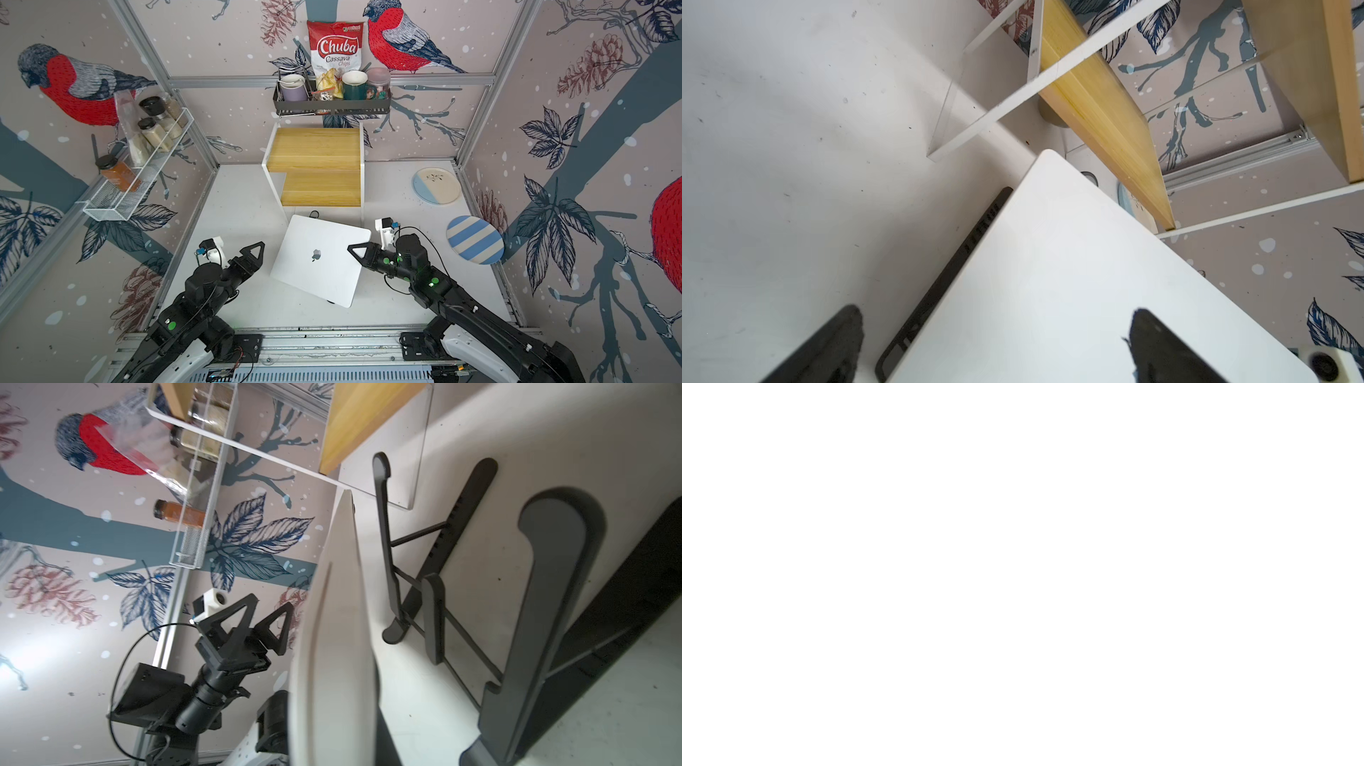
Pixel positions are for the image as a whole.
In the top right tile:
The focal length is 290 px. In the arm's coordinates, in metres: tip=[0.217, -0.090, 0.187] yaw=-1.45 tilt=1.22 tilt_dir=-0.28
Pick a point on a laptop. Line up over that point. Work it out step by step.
Laptop: at (1061, 306)
Spot straight below the gripper: (811, 340)
Gap right in the picture ≈ 0.106 m
Gap up in the picture ≈ 0.017 m
Picture right, in the arm's axes = (cos(yaw), sin(yaw)) = (cos(-1.45), sin(-1.45)) = (0.121, -0.993)
Picture up, in the arm's axes = (-sin(yaw), cos(yaw)) = (0.993, 0.121)
Move = gap right × picture right + gap up × picture up = 0.106 × (0.121, -0.993) + 0.017 × (0.993, 0.121) = (0.030, -0.103) m
Goal = tip + move = (0.217, -0.090) + (0.030, -0.103) = (0.247, -0.193) m
Length of the move = √(0.030² + (-0.103)²) = 0.107 m
Lined up before moving (within 0.02 m)? 0.107 ≥ 0.02, so no
